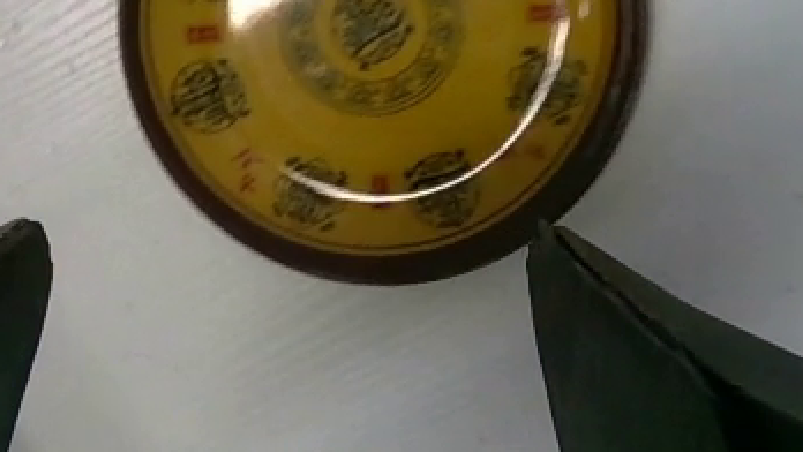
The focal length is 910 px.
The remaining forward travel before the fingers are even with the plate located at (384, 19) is 5 inches.
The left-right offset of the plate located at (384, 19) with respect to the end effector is 1 inch right.
